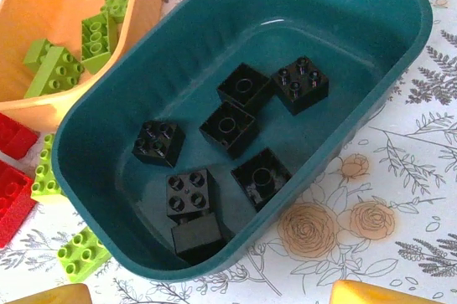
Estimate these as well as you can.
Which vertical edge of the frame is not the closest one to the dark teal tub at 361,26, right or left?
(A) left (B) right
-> A
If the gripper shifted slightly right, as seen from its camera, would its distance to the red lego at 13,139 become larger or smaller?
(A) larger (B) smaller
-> A
